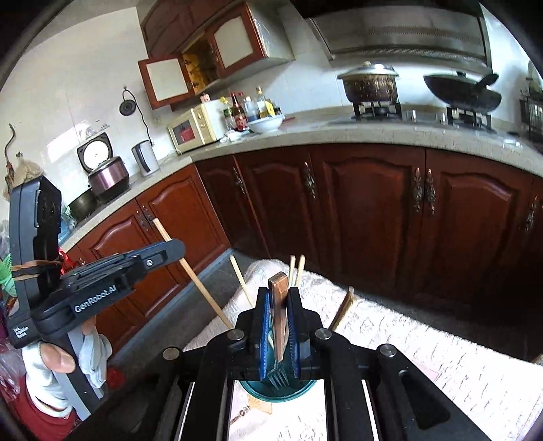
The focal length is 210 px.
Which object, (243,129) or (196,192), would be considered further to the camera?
(196,192)

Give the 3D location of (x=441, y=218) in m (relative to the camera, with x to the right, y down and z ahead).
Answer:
(0.537, -0.072, 0.513)

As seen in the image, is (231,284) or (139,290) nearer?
(139,290)

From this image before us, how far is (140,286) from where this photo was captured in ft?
3.480

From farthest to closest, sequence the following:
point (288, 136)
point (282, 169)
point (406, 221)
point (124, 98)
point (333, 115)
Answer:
1. point (124, 98)
2. point (333, 115)
3. point (282, 169)
4. point (288, 136)
5. point (406, 221)

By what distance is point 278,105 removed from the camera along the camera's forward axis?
1183 mm

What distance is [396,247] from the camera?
69.3cm

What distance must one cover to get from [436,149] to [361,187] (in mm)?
300

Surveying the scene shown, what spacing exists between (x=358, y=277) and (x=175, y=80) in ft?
5.498

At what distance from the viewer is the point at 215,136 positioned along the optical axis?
1214 mm

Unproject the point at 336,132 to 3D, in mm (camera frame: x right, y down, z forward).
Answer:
(192, -335, 565)

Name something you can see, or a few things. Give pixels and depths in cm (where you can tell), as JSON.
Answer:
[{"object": "teal glass cup", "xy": [281, 394]}, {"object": "fork", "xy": [279, 339]}, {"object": "pale embossed cloth", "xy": [424, 349], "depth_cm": 23.7}]

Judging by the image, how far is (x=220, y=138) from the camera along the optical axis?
1237mm

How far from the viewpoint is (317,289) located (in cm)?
39.8

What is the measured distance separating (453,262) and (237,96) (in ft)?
4.558

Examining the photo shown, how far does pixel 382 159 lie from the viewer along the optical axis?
0.542 metres

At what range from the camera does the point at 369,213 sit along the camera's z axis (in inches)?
27.31

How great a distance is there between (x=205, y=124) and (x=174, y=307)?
123.8 cm
